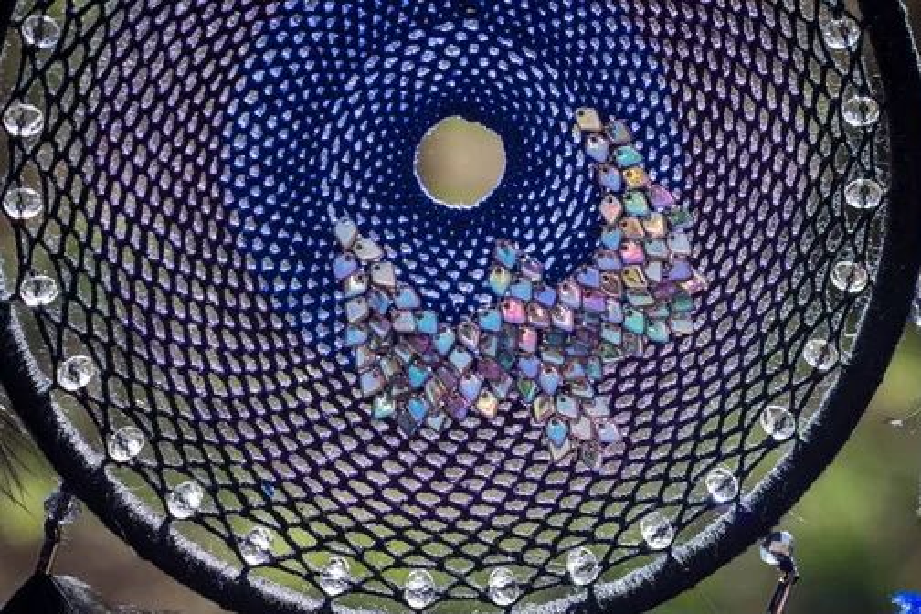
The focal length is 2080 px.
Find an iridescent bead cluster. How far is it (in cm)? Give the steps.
Position in the image: (530, 317)
Opposite edges: (362, 386), (691, 247)
Apparent size = √((691 - 362)² + (386 - 247)²) = 357 px
Actual size ≈ 7.8 cm
Depth = focal length × actual size / apparent size = 2080 × 7.8 / 357 = 45.4 cm
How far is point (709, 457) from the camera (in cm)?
44.4
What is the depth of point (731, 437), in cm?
45.6
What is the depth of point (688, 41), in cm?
44.2
